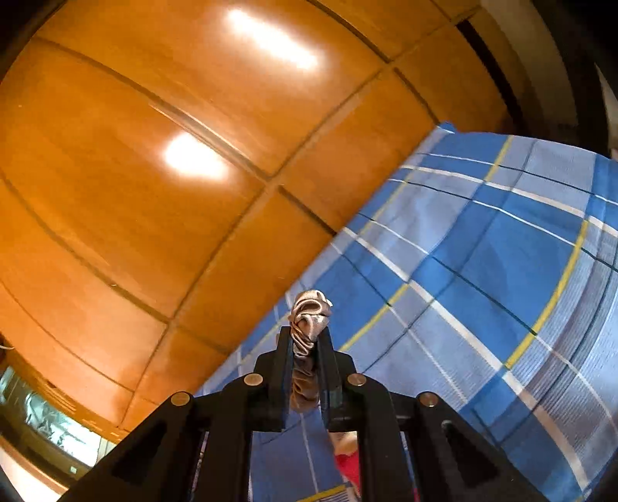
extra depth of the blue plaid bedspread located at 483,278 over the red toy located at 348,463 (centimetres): 3.0
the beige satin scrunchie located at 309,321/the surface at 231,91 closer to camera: beige satin scrunchie located at 309,321
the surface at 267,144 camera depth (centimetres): 38.0
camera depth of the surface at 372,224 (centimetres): 37.7
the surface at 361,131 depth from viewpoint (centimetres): 40.1
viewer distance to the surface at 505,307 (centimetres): 14.9
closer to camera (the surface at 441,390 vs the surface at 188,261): surface at 441,390
